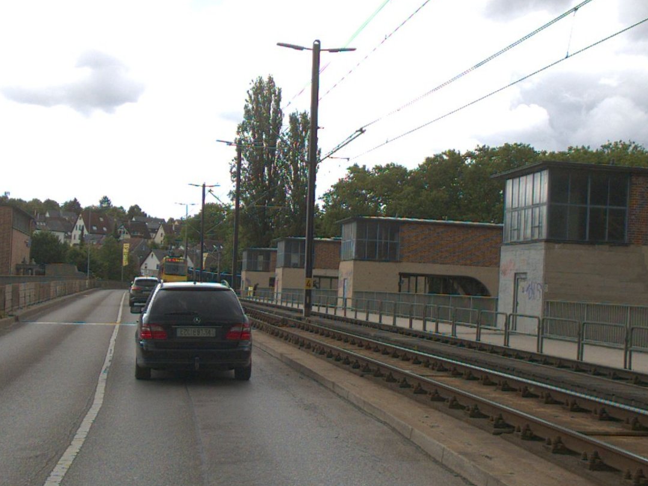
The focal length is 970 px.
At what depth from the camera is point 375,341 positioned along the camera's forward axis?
2208 centimetres

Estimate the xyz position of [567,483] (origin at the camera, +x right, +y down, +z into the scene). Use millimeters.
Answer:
(1769, 1677, 7167)

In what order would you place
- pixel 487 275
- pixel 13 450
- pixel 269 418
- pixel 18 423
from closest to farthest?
pixel 13 450 < pixel 18 423 < pixel 269 418 < pixel 487 275

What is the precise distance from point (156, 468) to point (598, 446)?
3.71 m

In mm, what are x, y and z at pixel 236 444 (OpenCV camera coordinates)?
(-818, 1806, 9039)

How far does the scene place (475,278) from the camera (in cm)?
6210

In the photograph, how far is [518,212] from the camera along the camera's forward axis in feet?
115

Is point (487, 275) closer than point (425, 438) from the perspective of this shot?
No

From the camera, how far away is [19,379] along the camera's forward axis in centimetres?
1409

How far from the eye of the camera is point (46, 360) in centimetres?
1710

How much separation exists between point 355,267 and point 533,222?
2601 centimetres

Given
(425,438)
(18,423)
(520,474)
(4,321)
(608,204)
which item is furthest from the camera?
(608,204)

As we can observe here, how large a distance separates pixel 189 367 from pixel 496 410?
4.73 meters

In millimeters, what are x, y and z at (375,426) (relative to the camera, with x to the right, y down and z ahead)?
(552, 1863, 10336)

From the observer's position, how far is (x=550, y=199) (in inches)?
1417

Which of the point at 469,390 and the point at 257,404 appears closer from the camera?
the point at 257,404

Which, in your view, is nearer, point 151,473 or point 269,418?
point 151,473

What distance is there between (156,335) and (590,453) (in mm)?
7053

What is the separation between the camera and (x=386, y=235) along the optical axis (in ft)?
195

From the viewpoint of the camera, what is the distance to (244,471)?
7.86 m

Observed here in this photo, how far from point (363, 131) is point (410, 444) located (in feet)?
88.4

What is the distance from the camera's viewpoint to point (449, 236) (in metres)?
60.2

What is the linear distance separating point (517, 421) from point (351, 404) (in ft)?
8.67
